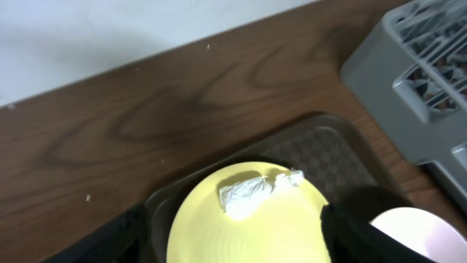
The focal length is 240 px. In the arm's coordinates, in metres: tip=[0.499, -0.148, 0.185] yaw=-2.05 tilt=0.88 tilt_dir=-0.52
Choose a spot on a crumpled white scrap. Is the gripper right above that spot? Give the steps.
Crumpled white scrap: pixel (252, 191)
Going straight down, the gripper lands at: (224, 230)
Error right in the picture: about 0.029 m
Error up in the picture: about 0.040 m
Picture right, in the arm's axes = (cos(yaw), sin(yaw)) = (cos(-2.05), sin(-2.05)) = (-0.461, -0.887)
Picture up, in the arm's axes = (-sin(yaw), cos(yaw)) = (0.887, -0.461)
Move = error right * picture right + error up * picture up = 0.029 * (-0.461, -0.887) + 0.040 * (0.887, -0.461) = (0.022, -0.044) m
Goal = tip + move = (0.499, -0.148) + (0.022, -0.044) = (0.521, -0.192) m
Distance to move = sqrt(0.022^2 + (-0.044)^2) = 0.049 m
Lined up (within 0.02 m)? 0.049 >= 0.02, so no
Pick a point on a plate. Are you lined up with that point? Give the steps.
Plate: pixel (248, 237)
Going straight down, the gripper lands at: (224, 230)
Error right in the picture: about 0.027 m
Error up in the picture: about -0.008 m
Picture right, in the arm's axes = (cos(yaw), sin(yaw)) = (cos(-2.05), sin(-2.05)) = (-0.461, -0.887)
Picture up, in the arm's axes = (-sin(yaw), cos(yaw)) = (0.887, -0.461)
Move = error right * picture right + error up * picture up = 0.027 * (-0.461, -0.887) + (-0.008) * (0.887, -0.461) = (-0.020, -0.020) m
Goal = tip + move = (0.499, -0.148) + (-0.020, -0.020) = (0.479, -0.168) m
Distance to move = sqrt((-0.020)^2 + (-0.020)^2) = 0.028 m
Lined up (within 0.02 m)? 0.028 >= 0.02, so no
